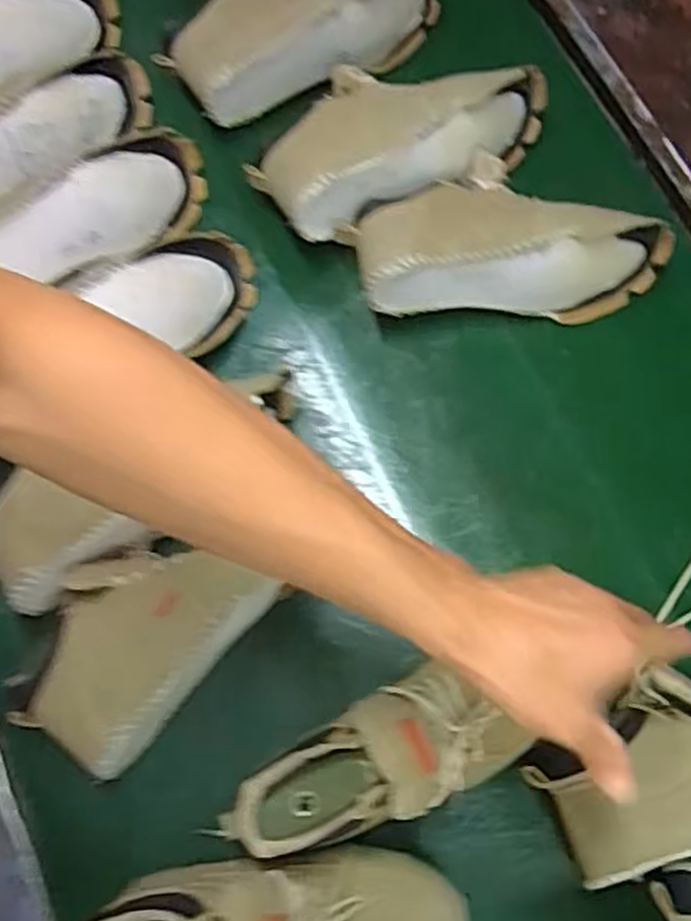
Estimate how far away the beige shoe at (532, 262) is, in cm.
72.6
